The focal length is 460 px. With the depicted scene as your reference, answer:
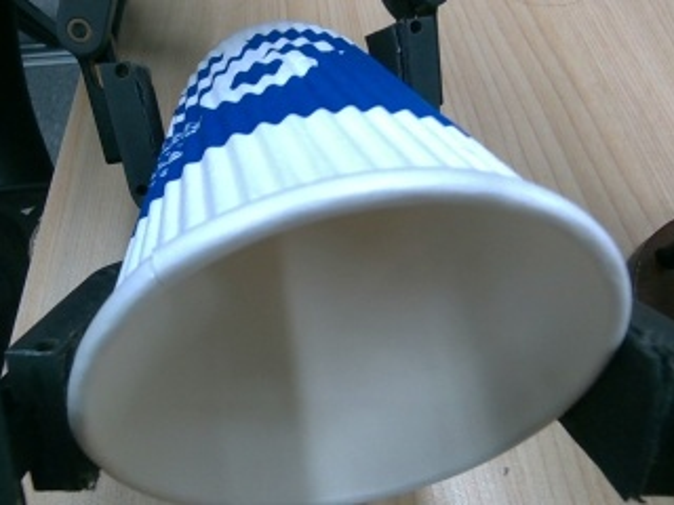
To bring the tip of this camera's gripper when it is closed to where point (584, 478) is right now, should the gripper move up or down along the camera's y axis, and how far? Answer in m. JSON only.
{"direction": "down", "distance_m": 0.063}

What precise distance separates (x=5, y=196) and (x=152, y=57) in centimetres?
28.1

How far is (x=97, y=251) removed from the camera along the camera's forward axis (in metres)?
0.181

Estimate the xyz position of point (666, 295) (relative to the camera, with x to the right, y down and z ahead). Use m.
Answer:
(0.116, 0.015, 0.172)

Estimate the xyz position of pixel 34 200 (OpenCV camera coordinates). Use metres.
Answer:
(-0.289, -0.050, 0.410)

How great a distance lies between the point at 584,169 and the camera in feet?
0.708

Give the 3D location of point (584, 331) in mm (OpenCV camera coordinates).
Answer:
(35, 11, 69)

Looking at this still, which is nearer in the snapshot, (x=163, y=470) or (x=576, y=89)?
(x=163, y=470)

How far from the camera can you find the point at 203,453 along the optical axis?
7.1cm

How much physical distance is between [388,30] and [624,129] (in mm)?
175

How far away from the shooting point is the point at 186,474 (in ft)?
0.229

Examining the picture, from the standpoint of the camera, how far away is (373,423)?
8.4 centimetres

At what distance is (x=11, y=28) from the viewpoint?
33.5 cm

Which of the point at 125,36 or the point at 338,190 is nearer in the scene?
the point at 338,190

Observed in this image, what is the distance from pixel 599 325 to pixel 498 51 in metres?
0.229

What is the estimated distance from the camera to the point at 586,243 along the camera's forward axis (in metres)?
0.057

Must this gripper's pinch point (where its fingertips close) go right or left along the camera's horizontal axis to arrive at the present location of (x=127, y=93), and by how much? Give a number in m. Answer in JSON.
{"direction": "left", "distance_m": 0.041}

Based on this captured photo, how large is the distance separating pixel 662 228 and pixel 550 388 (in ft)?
0.488

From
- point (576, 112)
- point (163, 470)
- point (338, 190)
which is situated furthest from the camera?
point (576, 112)

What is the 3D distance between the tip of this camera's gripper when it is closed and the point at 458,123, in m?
0.150

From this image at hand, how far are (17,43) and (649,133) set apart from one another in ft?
1.449

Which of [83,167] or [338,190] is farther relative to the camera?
[83,167]

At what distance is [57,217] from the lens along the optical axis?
0.188 m

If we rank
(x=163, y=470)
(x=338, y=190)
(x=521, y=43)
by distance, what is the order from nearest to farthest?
(x=338, y=190)
(x=163, y=470)
(x=521, y=43)

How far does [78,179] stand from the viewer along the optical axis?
200 mm

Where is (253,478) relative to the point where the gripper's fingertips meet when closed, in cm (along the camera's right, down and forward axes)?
(-1.2, 3.1, -3.5)
